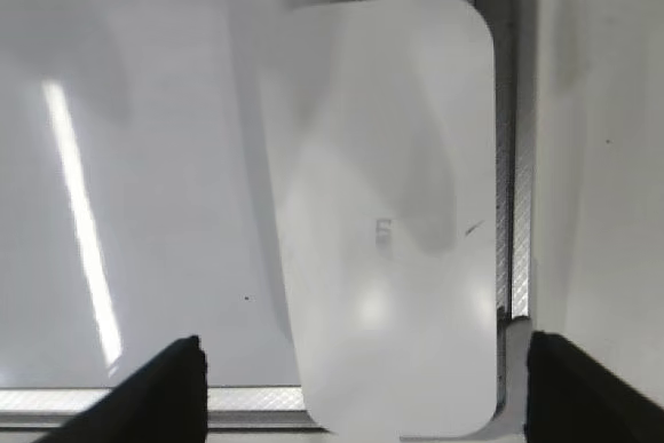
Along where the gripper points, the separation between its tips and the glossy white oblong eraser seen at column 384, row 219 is 0.05 metres.
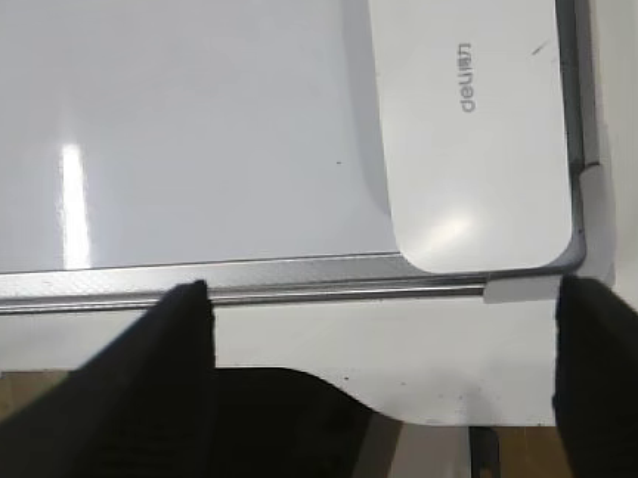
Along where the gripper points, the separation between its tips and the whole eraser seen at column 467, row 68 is 0.14 metres.
